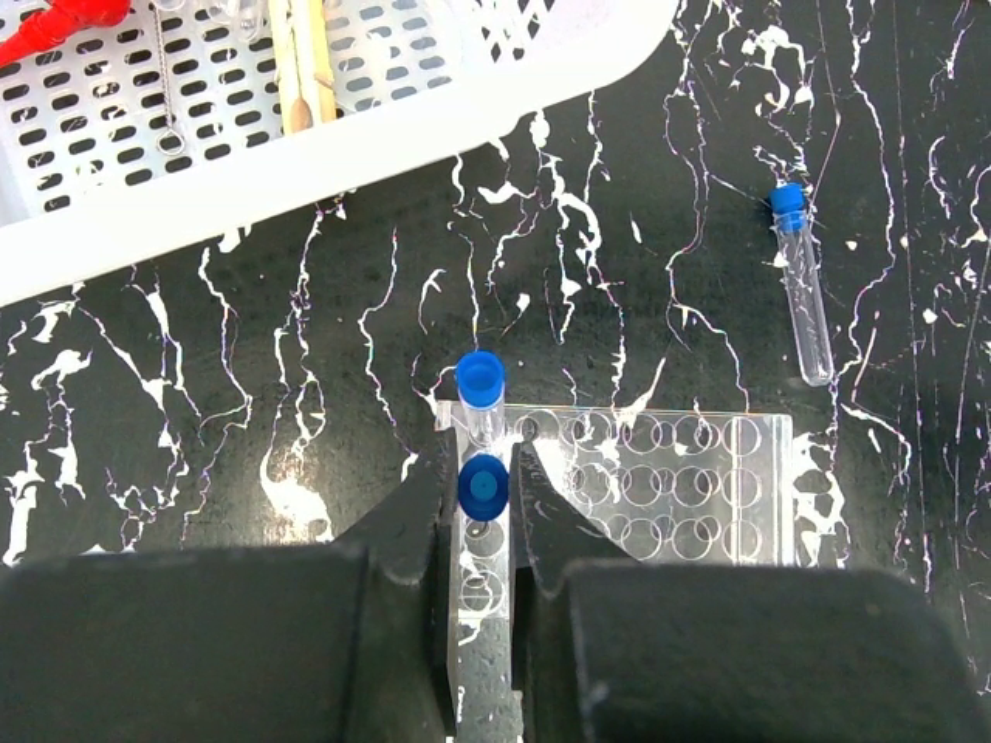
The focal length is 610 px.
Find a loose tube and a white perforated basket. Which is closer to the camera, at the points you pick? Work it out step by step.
Loose tube: at (802, 294), depth ~ 26.6 cm
White perforated basket: at (386, 140), depth ~ 14.5 cm
Compare the depths: 14.5 < 26.6
Closer to the camera: white perforated basket
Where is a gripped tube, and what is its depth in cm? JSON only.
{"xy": [483, 489], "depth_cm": 12.7}
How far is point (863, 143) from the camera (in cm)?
27.9
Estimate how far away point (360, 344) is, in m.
0.244
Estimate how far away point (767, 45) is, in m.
0.279
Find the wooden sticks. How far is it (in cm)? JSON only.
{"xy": [304, 62], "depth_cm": 22.2}
